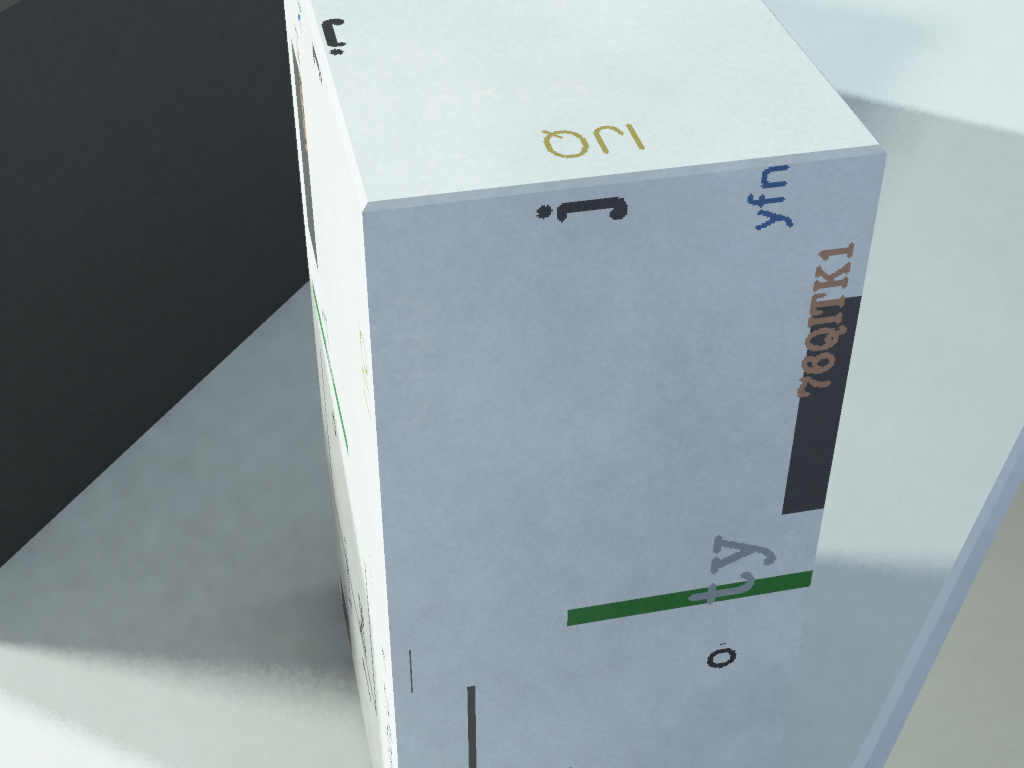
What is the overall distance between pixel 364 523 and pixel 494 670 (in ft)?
0.100

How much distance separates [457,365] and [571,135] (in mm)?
31

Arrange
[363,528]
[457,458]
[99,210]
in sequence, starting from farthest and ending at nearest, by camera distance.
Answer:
[99,210], [363,528], [457,458]

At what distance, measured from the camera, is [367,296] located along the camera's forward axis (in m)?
0.181

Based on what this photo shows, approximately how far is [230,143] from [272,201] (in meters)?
0.029

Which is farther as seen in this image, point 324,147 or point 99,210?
point 99,210

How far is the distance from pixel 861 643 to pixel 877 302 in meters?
0.130

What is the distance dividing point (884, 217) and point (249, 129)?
19.6cm

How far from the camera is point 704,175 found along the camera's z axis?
0.181 meters

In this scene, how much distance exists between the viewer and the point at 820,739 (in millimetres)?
313

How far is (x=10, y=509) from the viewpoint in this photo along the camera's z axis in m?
0.346

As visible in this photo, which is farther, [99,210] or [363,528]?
[99,210]

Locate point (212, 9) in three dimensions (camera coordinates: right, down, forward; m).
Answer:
(-0.070, -0.087, 0.360)

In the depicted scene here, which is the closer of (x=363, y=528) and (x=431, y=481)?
(x=431, y=481)

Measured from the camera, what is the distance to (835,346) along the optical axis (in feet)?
0.664

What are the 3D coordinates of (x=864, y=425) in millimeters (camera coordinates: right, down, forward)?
(89, 11, 391)

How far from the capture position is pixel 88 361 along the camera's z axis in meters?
0.356

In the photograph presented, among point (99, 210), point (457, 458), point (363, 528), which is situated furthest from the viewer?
point (99, 210)

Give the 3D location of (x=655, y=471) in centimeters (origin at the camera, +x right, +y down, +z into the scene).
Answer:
(1.9, 1.2, 20.9)

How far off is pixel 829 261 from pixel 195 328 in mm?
233

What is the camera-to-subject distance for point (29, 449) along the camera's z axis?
346 millimetres

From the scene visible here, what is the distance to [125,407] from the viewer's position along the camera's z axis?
0.375 meters

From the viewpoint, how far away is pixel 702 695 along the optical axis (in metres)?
0.241
